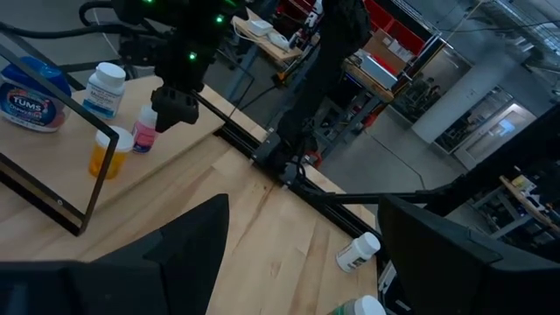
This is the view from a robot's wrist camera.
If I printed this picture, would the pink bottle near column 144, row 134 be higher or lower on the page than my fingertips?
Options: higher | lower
higher
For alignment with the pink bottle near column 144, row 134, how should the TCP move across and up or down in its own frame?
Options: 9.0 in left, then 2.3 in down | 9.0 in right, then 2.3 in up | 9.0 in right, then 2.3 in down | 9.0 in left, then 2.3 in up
9.0 in left, then 2.3 in down
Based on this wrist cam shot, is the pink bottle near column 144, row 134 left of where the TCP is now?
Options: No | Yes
Yes
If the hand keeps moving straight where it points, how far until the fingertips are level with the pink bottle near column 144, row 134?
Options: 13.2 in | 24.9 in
13.2 in
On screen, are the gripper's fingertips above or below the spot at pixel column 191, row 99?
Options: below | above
below
